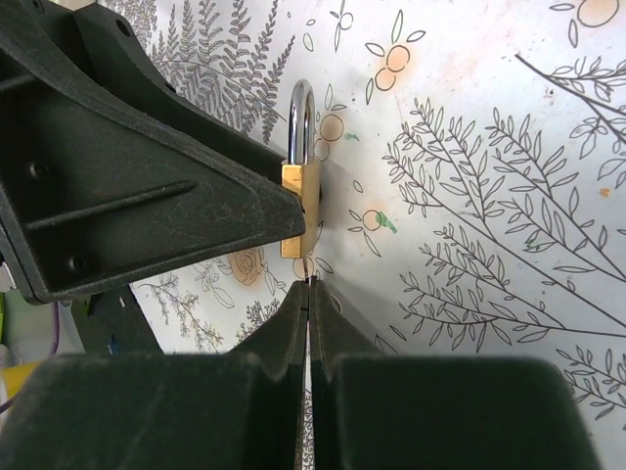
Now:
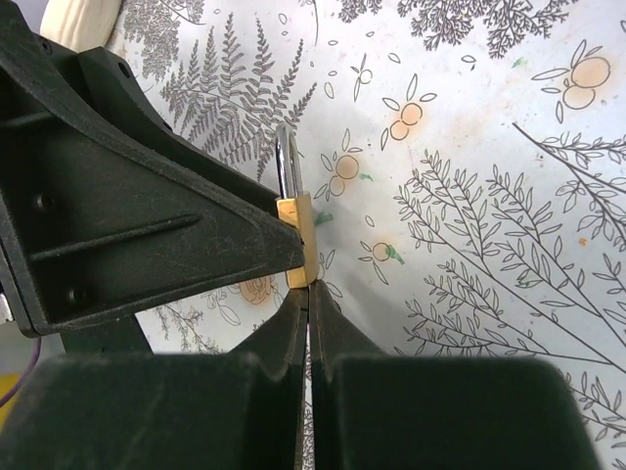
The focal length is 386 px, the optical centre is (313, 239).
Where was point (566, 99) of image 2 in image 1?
[582, 15]
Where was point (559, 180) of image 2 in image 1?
[574, 119]
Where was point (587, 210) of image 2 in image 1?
[609, 152]
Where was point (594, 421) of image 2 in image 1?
[620, 406]
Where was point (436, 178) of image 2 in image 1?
[428, 131]
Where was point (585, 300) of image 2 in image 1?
[608, 263]
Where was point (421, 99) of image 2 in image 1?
[408, 39]
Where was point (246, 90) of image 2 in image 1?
[225, 53]
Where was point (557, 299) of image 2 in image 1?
[573, 263]
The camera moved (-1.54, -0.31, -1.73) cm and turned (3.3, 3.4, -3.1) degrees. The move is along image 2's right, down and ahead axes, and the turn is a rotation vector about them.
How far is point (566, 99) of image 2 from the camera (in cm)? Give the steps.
Match in image 1: (582, 15)
Lens distortion: small
With the camera's turn undone = (582, 15) rotated by (-3.3, -3.4, 3.1) degrees = (552, 65)
Parallax in y = 65 - 99 = -34 px
Pixels from centre = 65 - 239 = -174 px
Depth = (focal length × move down - pixels from centre × move ahead) / parallax = (386 × (-0.31) - (-174) × (-1.73)) / (-34) = (-119.66 - 301.02) / (-34) = -420.68 / (-34) = 12.4 cm
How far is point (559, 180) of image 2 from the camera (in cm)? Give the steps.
Match in image 1: (574, 119)
Lens distortion: small
With the camera's turn undone = (574, 119) rotated by (-3.3, -3.4, 3.1) degrees = (544, 160)
Parallax in y = 160 - 180 = -20 px
Pixels from centre = 160 - 239 = -79 px
Depth = (focal length × move down - pixels from centre × move ahead) / parallax = (386 × (-0.31) - (-79) × (-1.73)) / (-20) = (-119.66 - 136.67) / (-20) = -256.33 / (-20) = 12.8 cm
